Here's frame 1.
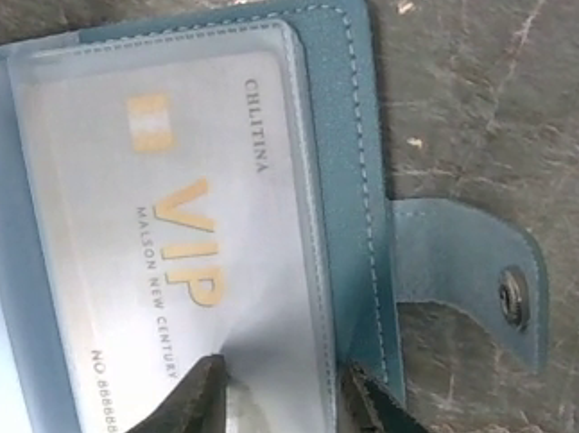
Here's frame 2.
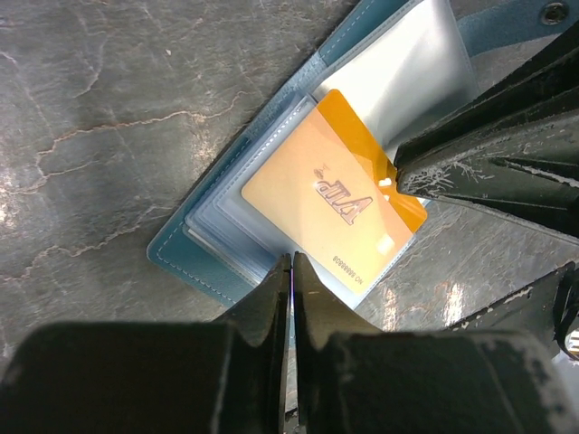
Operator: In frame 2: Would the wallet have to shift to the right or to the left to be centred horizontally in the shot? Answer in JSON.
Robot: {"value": "left"}
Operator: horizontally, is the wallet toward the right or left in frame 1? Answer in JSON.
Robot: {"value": "left"}
